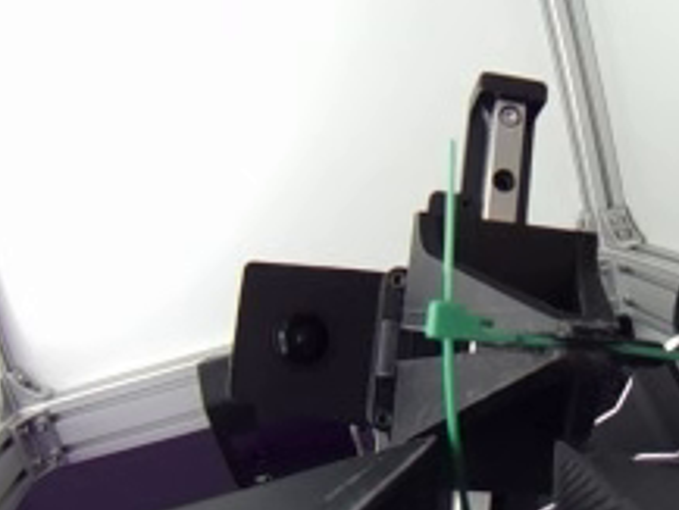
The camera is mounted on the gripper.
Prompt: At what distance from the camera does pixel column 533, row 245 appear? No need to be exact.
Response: Roughly 18 cm

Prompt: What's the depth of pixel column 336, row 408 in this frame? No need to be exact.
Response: Roughly 21 cm

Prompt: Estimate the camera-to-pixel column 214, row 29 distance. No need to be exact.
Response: Roughly 76 cm

